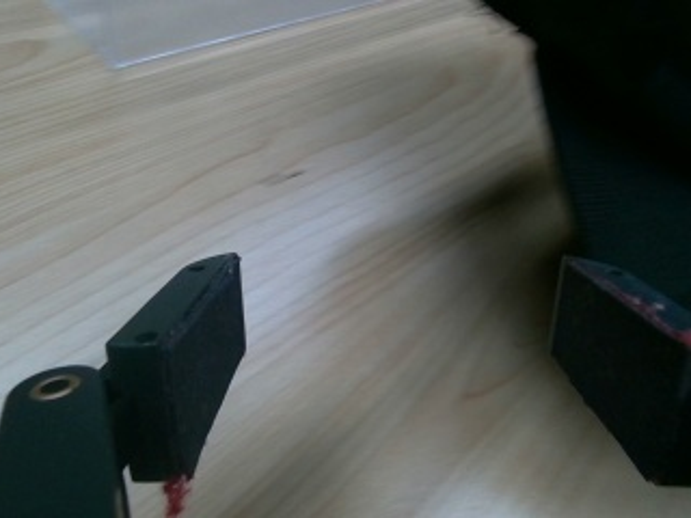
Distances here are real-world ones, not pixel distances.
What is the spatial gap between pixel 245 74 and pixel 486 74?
149mm

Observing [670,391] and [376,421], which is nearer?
[670,391]

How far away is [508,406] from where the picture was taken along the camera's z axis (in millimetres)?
163

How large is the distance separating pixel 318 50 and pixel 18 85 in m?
0.14

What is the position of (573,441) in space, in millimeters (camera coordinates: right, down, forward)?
(80, 64, 161)

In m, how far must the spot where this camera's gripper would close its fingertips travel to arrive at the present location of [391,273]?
0.07

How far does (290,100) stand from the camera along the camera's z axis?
0.22 meters

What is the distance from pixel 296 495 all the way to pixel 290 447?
0.01 m

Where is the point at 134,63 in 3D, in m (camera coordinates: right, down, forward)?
(-0.092, -0.086, 0.207)

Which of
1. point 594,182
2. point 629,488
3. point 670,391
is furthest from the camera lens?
point 629,488

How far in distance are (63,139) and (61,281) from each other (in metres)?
0.06

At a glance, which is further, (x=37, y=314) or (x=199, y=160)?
(x=199, y=160)

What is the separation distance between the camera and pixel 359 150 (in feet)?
0.71

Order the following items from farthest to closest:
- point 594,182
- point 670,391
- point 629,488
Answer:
point 629,488, point 594,182, point 670,391

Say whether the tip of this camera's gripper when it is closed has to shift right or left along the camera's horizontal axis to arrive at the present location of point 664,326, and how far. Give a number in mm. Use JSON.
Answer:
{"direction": "right", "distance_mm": 32}

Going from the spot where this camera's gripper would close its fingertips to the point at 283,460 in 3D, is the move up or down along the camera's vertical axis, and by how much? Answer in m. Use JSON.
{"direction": "down", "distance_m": 0.051}

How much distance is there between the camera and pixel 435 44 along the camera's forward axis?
0.946 feet

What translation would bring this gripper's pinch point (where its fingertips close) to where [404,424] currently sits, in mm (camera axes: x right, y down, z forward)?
(7, 46, 37)

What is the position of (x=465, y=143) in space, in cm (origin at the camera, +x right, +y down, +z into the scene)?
(6.2, -5.9, 24.0)

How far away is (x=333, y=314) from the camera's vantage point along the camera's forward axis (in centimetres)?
16.6

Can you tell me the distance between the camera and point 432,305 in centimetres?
17.9

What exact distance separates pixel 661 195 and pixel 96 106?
0.20m

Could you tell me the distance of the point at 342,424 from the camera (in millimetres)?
145

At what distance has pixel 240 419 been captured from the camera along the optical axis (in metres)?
0.14

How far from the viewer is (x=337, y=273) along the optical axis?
0.17 m

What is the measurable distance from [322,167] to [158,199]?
0.225 feet

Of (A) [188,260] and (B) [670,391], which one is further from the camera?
(A) [188,260]
